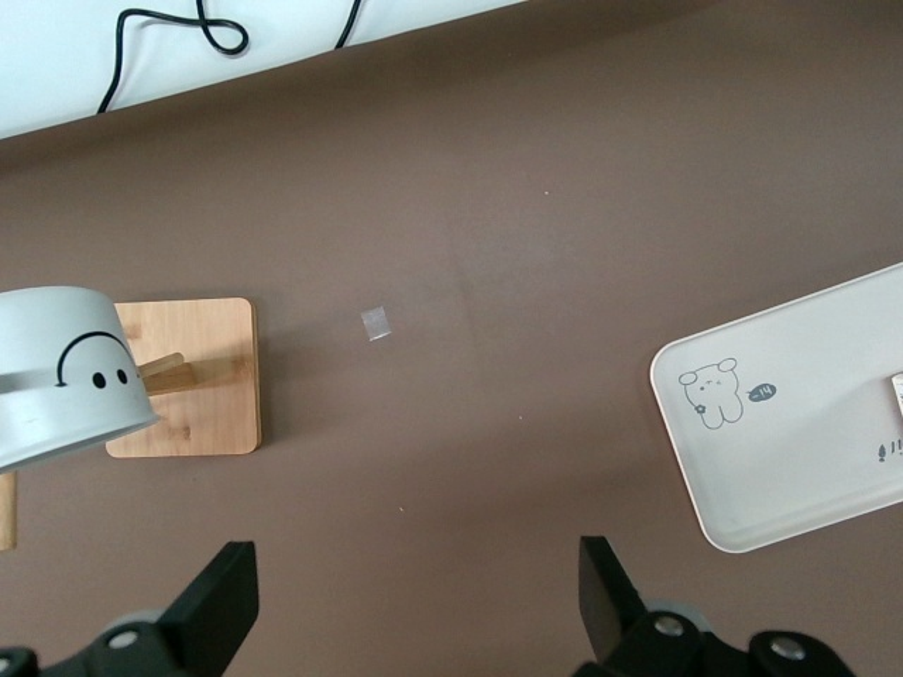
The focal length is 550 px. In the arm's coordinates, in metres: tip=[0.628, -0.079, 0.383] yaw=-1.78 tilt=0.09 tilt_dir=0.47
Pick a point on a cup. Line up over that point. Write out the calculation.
Cup: at (62, 373)
Spot straight below the gripper: (468, 398)
Offset right in the picture: about -0.203 m
Offset up in the picture: about 0.049 m
Picture right, in the arm's axes = (cos(yaw), sin(yaw)) = (cos(-1.78), sin(-1.78)) = (-0.208, -0.978)
Picture up, in the arm's axes = (-sin(yaw), cos(yaw)) = (0.978, -0.208)
Move = offset right * picture right + offset up * picture up = -0.203 * (-0.208, -0.978) + 0.049 * (0.978, -0.208) = (0.090, 0.188) m
Target = tip + move = (0.628, -0.079) + (0.090, 0.188) = (0.718, 0.109) m
Length of the move = sqrt(0.090^2 + 0.188^2) = 0.208 m
Lined up before the move (within 0.02 m)? 0.208 >= 0.02, so no
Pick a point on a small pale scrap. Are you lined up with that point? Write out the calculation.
Small pale scrap: at (377, 323)
Spot straight below the gripper: (468, 398)
Offset right in the picture: about -0.092 m
Offset up in the picture: about 0.078 m
Picture right, in the arm's axes = (cos(yaw), sin(yaw)) = (cos(-1.78), sin(-1.78)) = (-0.208, -0.978)
Picture up, in the arm's axes = (-sin(yaw), cos(yaw)) = (0.978, -0.208)
Move = offset right * picture right + offset up * picture up = -0.092 * (-0.208, -0.978) + 0.078 * (0.978, -0.208) = (0.095, 0.074) m
Target = tip + move = (0.628, -0.079) + (0.095, 0.074) = (0.723, -0.005) m
Length of the move = sqrt(0.095^2 + 0.074^2) = 0.120 m
Lined up (within 0.02 m)? 0.120 >= 0.02, so no
